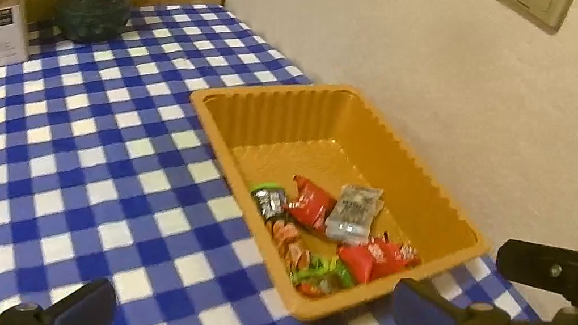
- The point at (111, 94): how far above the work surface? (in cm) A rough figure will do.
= 0
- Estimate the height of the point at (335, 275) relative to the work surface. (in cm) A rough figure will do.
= 2
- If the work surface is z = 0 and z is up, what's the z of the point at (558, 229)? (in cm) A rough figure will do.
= 9
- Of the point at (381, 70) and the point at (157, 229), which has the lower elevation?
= point at (157, 229)
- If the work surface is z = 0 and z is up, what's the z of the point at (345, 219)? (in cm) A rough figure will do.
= 3
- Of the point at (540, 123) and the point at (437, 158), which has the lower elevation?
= point at (437, 158)
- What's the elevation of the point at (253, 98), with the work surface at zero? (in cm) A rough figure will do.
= 6
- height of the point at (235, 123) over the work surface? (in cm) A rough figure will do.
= 3
